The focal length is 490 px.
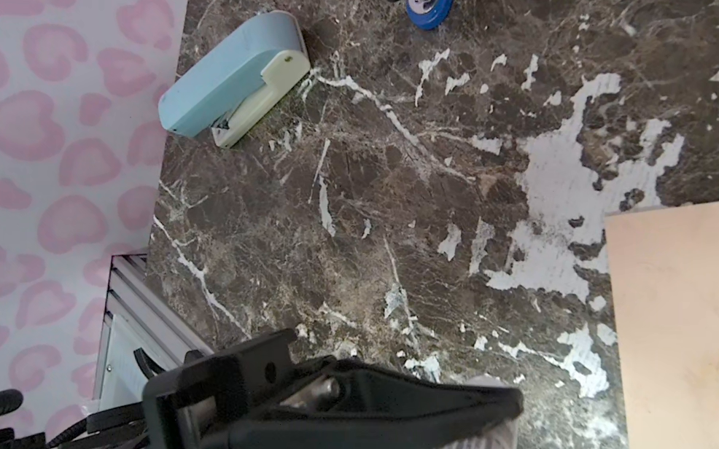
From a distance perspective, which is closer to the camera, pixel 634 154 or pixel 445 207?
pixel 634 154

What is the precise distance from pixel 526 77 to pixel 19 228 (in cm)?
60.1

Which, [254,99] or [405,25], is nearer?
[405,25]

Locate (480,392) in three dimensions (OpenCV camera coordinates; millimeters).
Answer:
(39, 50, 150)

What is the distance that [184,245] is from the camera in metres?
0.59

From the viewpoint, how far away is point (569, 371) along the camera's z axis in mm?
273

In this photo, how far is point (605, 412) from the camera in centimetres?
25.8

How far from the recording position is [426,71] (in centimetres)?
34.9

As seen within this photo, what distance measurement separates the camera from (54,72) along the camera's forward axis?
0.61m

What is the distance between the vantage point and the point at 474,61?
1.051 feet

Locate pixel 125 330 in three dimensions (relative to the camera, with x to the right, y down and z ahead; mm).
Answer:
(-284, 125, 678)

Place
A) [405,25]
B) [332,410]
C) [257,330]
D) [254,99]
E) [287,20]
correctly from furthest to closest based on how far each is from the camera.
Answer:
[257,330] → [254,99] → [287,20] → [405,25] → [332,410]

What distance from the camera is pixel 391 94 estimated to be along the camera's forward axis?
1.224ft

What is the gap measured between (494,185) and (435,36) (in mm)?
112

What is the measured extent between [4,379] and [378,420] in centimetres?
70.1

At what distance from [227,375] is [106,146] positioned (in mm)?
578

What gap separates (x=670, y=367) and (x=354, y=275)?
237 millimetres

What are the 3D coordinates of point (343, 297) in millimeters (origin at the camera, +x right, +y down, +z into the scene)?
(-9, 56, 410)

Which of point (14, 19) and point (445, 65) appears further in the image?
point (14, 19)

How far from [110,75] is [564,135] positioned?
22.09 inches

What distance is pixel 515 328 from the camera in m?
0.30

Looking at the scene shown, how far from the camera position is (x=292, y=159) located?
18.00 inches

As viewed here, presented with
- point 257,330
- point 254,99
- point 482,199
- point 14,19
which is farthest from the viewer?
point 14,19
